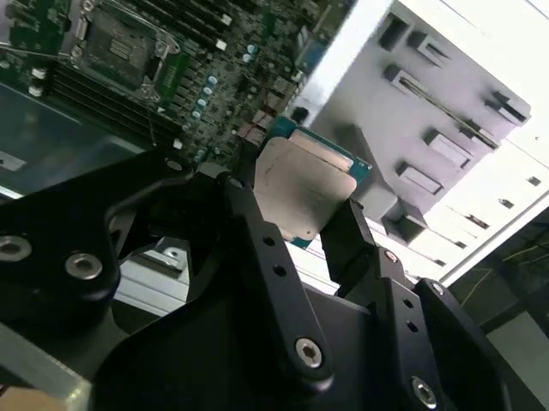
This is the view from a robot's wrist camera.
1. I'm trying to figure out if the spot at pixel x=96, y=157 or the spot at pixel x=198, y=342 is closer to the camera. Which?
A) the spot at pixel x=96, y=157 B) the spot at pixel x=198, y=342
B) the spot at pixel x=198, y=342
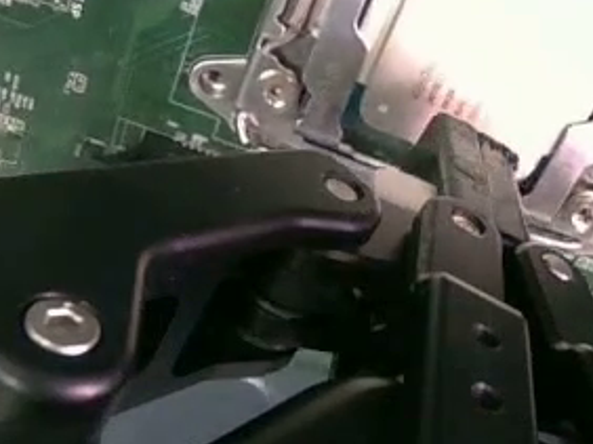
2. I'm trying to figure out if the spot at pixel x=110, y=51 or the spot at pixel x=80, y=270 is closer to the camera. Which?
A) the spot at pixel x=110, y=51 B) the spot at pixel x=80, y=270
B) the spot at pixel x=80, y=270
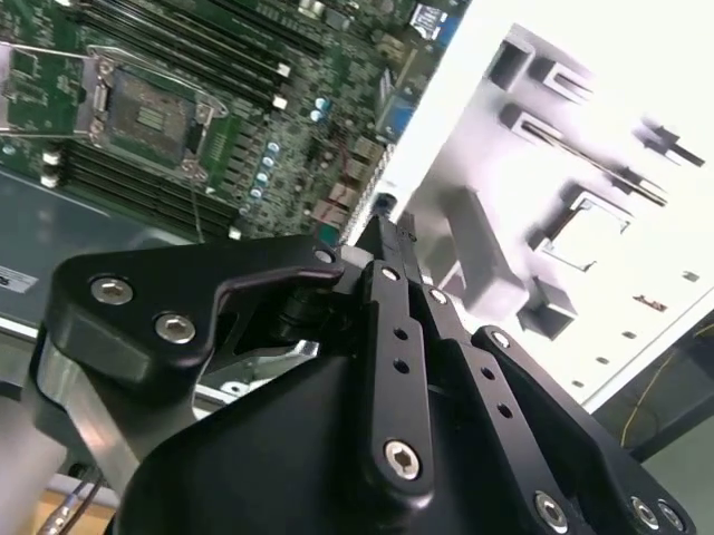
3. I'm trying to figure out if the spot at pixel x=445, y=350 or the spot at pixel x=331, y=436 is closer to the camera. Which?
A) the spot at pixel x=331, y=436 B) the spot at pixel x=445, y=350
A) the spot at pixel x=331, y=436
